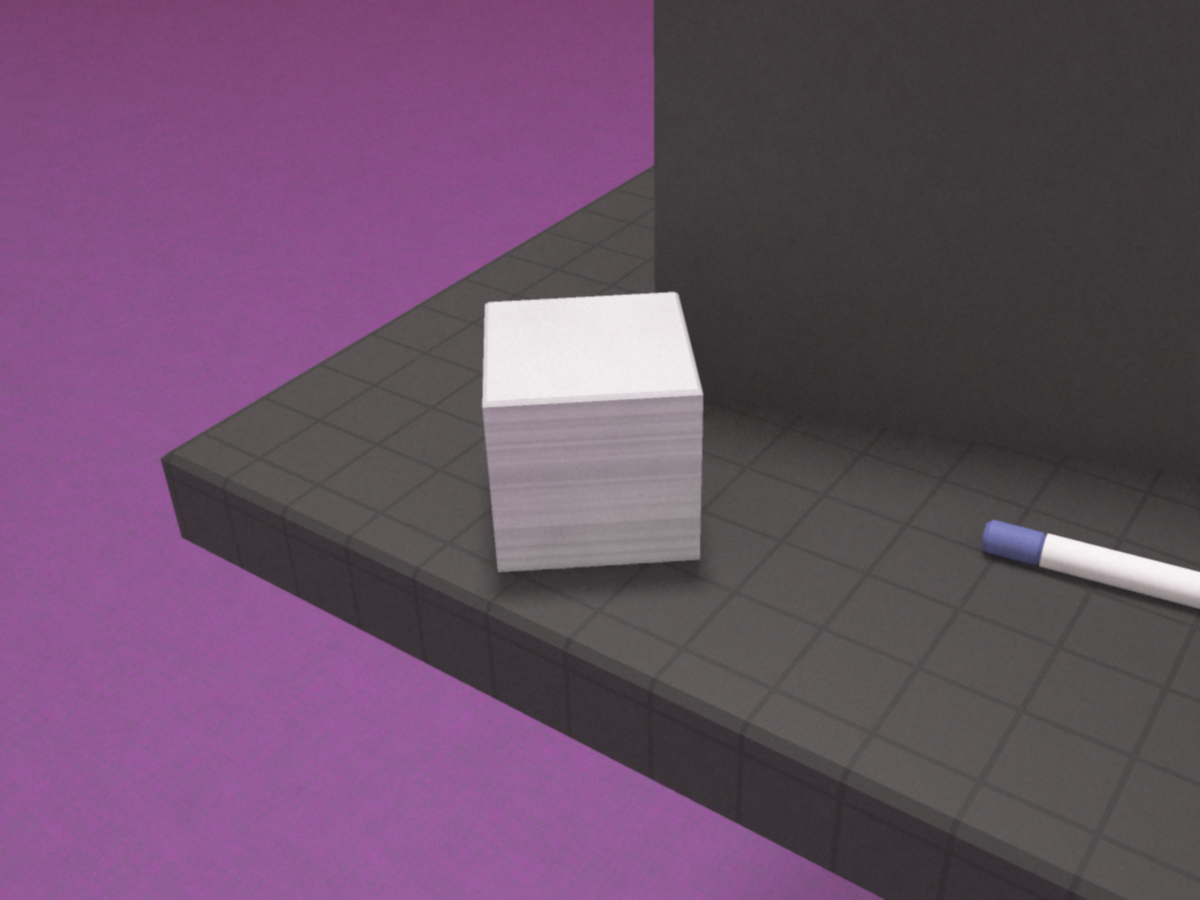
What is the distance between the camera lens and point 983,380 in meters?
0.314

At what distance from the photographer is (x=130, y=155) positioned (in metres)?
2.531

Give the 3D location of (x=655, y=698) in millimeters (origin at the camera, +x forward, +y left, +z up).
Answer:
(257, -11, -50)

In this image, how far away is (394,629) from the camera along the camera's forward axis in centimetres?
30.4

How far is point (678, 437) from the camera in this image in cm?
26.8

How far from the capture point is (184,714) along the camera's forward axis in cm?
125.9

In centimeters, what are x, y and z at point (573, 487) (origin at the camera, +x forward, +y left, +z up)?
(27.3, 0.6, -0.8)

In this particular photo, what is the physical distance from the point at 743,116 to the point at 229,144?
2459mm

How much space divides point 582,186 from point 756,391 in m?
2.054

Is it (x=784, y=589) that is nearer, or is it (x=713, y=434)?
(x=784, y=589)

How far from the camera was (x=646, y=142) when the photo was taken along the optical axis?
2.511 m

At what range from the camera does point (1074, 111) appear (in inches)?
10.75

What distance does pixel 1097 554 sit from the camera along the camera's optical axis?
27.4 centimetres

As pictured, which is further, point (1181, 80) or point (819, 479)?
point (819, 479)

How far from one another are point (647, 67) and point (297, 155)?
0.857 m

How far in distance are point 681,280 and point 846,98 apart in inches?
2.49

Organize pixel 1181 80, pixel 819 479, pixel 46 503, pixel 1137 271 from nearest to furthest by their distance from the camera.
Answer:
pixel 1181 80 → pixel 1137 271 → pixel 819 479 → pixel 46 503
